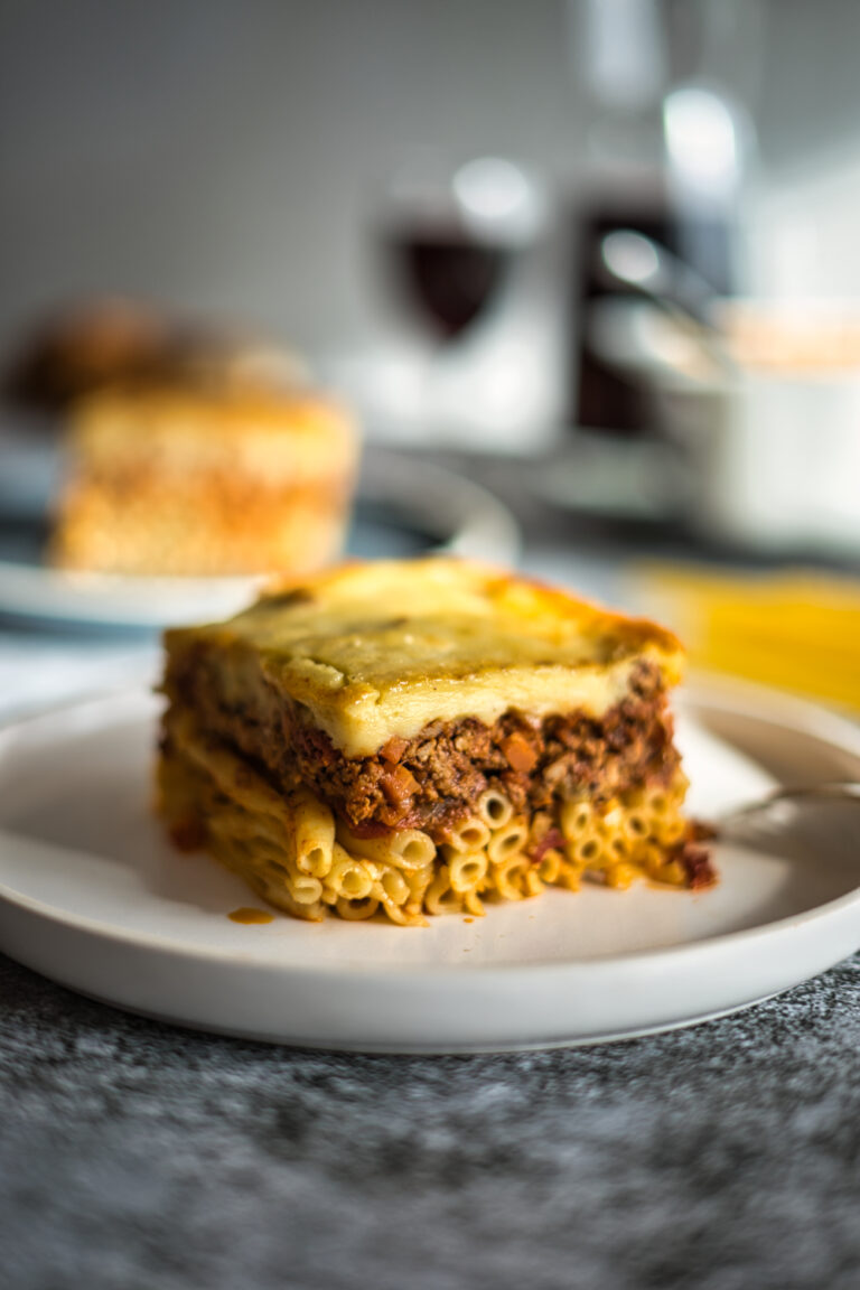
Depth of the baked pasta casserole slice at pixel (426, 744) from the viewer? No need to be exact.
Roughly 454 mm.
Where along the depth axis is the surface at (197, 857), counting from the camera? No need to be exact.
Maybe 474 mm.
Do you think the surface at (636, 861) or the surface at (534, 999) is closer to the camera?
That's the surface at (534, 999).
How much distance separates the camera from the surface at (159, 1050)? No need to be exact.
Roughly 420 mm.
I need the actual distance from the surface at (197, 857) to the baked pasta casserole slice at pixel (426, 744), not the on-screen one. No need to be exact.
I'd say 59 mm.
